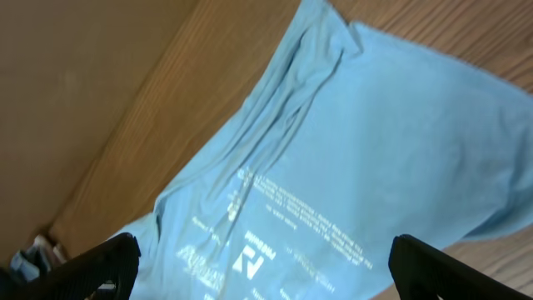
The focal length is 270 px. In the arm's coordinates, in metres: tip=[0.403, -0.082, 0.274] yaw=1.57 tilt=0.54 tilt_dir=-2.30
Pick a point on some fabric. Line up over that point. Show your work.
Fabric: at (371, 149)
Spot straight below the gripper: (354, 160)
Offset right in the image ≈ 0.020 m
Offset up in the image ≈ 0.015 m
Image right, in the arm's axes = (cos(yaw), sin(yaw)) = (cos(1.57), sin(1.57)) = (0.001, 1.000)
Image up, in the arm's axes = (-sin(yaw), cos(yaw)) = (-1.000, 0.001)
Move = offset right × image right + offset up × image up = 0.020 × (0.001, 1.000) + 0.015 × (-1.000, 0.001) = (-0.015, 0.020) m
Target = tip + move = (0.403, -0.082) + (-0.015, 0.020) = (0.388, -0.062) m
Length of the move = √((-0.015)² + 0.020²) = 0.025 m
Lined up to begin with (within 0.02 m)? 0.025 ≥ 0.02, so no
